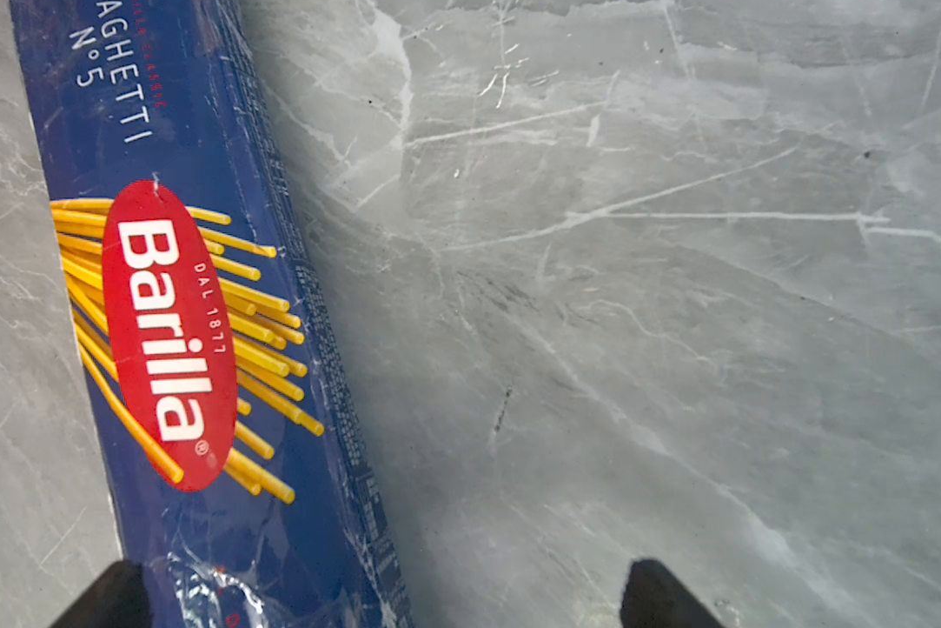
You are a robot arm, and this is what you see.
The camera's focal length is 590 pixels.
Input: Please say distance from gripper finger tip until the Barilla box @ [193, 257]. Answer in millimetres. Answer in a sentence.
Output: The straight-line distance between the gripper tips and the Barilla box is 104 millimeters.
